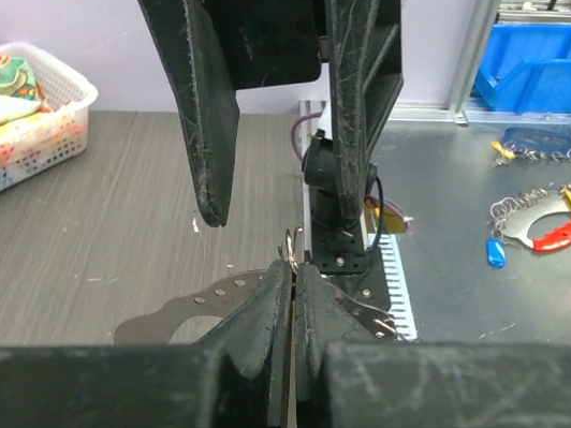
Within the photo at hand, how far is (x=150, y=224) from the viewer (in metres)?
0.658

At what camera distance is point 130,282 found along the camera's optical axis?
586 mm

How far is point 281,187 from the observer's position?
71.8 cm

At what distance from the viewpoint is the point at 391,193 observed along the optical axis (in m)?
0.712

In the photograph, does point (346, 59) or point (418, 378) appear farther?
point (346, 59)

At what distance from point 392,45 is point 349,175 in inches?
2.70

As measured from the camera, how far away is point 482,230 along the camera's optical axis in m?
0.657

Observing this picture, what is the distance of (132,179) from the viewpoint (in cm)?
72.5

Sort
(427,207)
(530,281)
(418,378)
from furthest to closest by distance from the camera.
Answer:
1. (427,207)
2. (530,281)
3. (418,378)

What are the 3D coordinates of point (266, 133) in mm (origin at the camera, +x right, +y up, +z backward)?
(-32, 142, -819)

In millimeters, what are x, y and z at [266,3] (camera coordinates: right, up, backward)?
(-7, 79, -173)

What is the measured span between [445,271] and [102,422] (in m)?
0.618

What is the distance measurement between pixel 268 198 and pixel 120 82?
389mm

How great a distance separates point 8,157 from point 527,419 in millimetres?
752

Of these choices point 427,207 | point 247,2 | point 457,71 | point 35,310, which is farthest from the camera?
point 457,71

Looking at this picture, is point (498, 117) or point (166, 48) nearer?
point (166, 48)

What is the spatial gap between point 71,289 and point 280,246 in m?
0.268

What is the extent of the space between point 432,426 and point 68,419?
2.5 cm

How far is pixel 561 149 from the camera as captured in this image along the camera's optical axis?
0.797 metres

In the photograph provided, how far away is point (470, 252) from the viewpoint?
62.8 cm

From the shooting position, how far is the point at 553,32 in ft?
2.949

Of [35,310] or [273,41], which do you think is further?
[35,310]

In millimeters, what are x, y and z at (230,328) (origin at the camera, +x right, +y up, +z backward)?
(-11, -22, -90)
